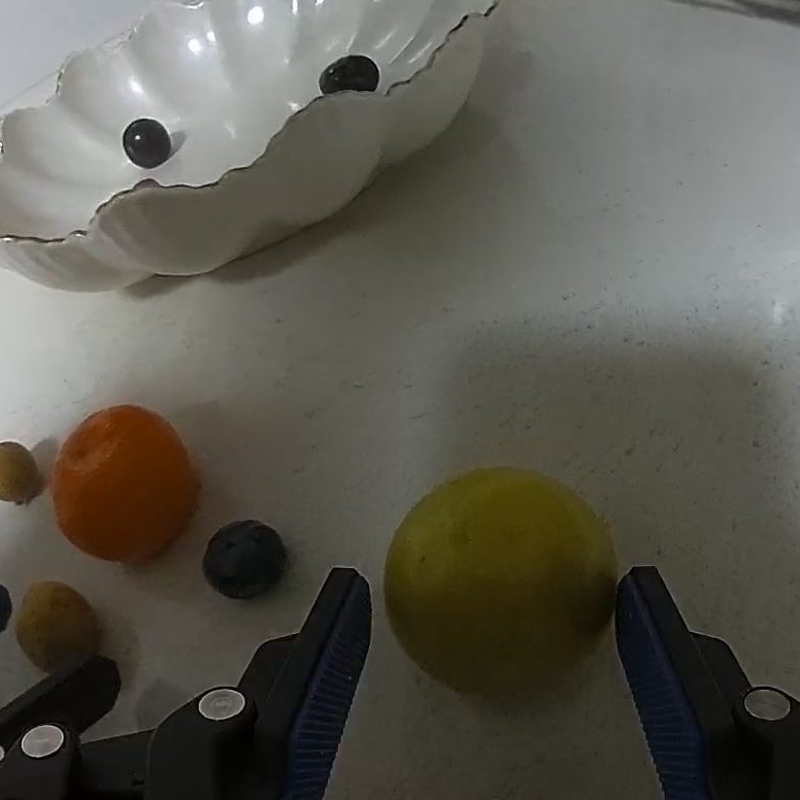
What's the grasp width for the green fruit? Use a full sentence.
The real-world width of the green fruit is close to 0.045 meters.
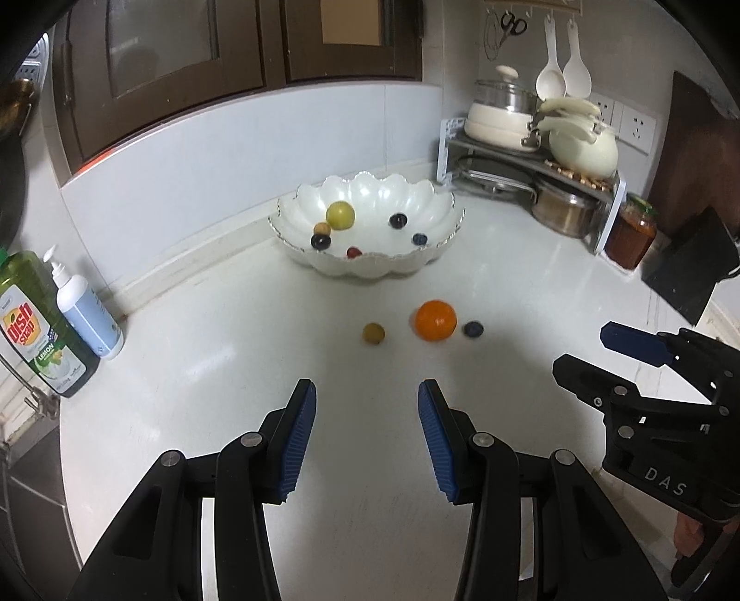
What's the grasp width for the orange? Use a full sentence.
The real-world width of the orange is close to 0.048 meters.
